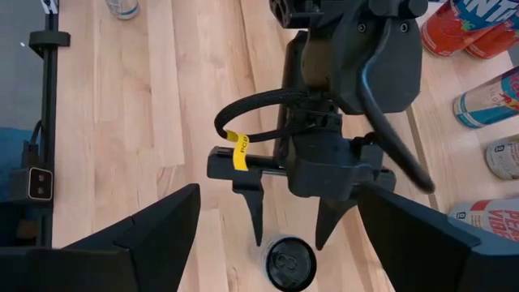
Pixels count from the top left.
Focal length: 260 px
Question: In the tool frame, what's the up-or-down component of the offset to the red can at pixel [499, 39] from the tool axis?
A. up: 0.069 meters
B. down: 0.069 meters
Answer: A. up: 0.069 meters

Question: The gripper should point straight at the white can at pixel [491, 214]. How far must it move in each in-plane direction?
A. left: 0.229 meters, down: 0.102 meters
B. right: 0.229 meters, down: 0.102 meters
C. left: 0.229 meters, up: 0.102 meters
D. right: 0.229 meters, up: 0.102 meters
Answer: B. right: 0.229 meters, down: 0.102 meters

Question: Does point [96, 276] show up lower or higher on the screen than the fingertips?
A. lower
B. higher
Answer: A. lower

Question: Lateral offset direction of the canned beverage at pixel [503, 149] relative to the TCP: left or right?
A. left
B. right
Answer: B. right

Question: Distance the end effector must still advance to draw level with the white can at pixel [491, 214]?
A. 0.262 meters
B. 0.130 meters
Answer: B. 0.130 meters

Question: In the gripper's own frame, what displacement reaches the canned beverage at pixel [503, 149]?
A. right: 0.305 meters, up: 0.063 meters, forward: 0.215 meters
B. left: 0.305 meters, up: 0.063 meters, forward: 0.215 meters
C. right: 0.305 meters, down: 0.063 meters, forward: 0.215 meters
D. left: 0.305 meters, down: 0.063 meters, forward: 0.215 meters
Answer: C. right: 0.305 meters, down: 0.063 meters, forward: 0.215 meters

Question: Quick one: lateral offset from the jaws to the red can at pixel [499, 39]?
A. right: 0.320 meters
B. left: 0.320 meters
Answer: A. right: 0.320 meters

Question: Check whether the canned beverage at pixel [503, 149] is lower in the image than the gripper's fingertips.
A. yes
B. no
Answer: B. no

